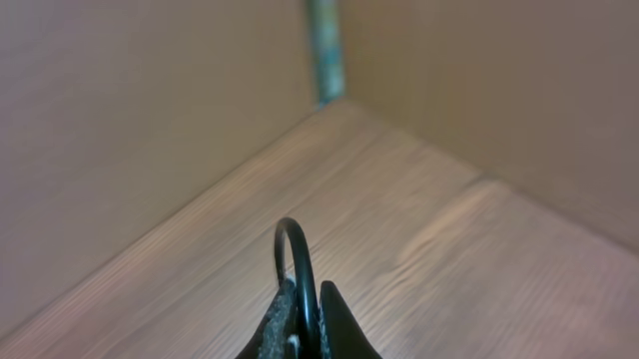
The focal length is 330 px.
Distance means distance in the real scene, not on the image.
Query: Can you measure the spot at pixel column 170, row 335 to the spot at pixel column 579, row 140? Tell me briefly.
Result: Around 668 mm.
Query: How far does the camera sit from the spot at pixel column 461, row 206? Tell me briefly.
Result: Its depth is about 568 mm.
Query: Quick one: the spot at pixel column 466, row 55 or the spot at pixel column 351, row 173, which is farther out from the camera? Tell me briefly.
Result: The spot at pixel column 351, row 173 lies farther out.
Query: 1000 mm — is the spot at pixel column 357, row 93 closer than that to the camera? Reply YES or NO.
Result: YES
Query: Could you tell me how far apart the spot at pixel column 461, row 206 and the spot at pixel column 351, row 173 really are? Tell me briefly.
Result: Somewhere around 212 mm.
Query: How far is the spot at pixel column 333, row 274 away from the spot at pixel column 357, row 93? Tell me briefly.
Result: Close to 427 mm.
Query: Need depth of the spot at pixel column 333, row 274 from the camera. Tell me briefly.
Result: It's roughly 525 mm from the lens.
